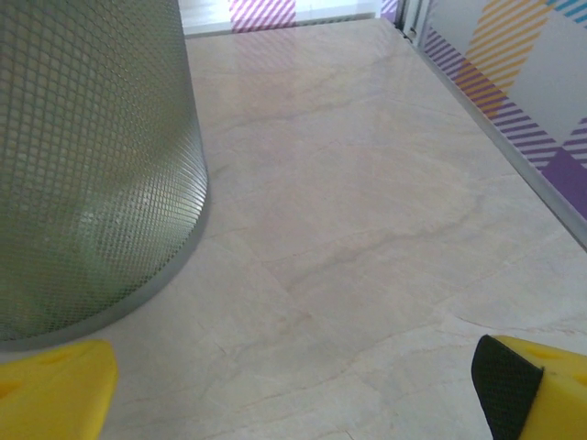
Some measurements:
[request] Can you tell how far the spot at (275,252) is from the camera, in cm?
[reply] The depth is 25.3 cm.
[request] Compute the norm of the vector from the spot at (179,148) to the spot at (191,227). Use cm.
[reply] I get 6.3 cm.
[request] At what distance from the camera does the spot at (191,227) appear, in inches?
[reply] Depth: 9.7 in.
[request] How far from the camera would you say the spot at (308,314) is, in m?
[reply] Roughly 0.224 m.
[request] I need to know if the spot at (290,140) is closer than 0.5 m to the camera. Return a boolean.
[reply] True
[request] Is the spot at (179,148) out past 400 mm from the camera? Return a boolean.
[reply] False
